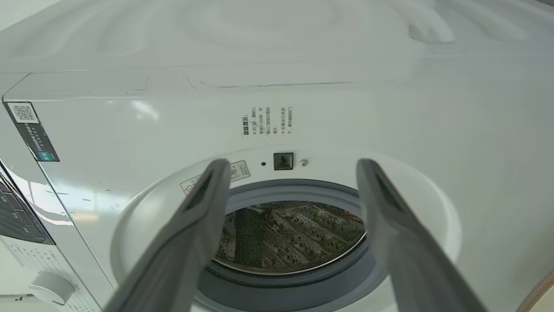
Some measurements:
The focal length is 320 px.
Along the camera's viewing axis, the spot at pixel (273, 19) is 44 centimeters out.
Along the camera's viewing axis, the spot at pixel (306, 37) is 38 centimeters out.
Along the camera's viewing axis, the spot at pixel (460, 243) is 43 centimeters out.
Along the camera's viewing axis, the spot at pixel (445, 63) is 31 centimeters out.
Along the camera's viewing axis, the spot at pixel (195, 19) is 45 centimeters out.
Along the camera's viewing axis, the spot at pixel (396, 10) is 49 centimeters out.
